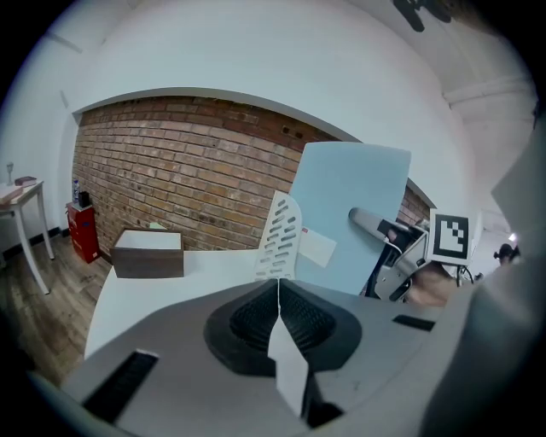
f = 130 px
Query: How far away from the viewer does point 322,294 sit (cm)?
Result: 7.7 centimetres
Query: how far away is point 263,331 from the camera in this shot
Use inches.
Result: 3.1 inches
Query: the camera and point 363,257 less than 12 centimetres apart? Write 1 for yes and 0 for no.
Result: 0
